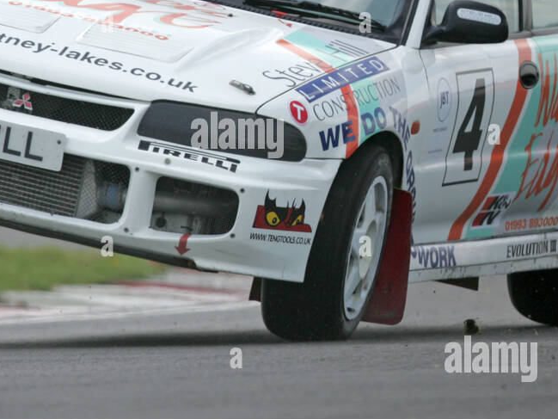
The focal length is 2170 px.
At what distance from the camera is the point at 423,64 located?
7.84m

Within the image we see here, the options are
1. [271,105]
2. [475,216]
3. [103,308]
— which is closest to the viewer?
[271,105]

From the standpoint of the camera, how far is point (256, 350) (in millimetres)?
7407

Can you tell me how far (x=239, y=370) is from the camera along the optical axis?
6777mm

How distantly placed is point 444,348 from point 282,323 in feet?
2.31

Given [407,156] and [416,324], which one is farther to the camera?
[416,324]

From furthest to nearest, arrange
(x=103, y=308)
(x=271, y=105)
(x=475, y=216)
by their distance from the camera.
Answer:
(x=103, y=308), (x=475, y=216), (x=271, y=105)

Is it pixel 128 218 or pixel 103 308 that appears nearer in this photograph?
pixel 128 218

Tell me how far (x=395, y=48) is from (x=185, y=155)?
3.71 feet

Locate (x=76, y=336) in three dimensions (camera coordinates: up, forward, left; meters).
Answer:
(-0.52, 8.76, 0.82)

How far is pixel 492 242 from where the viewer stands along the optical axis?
865cm

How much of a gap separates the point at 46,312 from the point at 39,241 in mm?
2970

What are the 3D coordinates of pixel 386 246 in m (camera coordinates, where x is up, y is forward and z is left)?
(-0.13, 7.78, -0.39)

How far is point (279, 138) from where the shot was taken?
276 inches

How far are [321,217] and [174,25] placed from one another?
83cm

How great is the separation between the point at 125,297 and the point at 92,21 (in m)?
3.38

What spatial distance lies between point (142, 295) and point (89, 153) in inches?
145

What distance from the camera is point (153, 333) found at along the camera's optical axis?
8.96m

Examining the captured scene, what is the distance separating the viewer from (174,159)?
22.8ft

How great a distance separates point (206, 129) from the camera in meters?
6.96

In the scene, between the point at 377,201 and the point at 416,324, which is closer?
the point at 377,201

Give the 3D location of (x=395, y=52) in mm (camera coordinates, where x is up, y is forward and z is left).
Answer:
(557, 7713, -416)

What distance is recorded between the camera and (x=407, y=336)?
8.72m
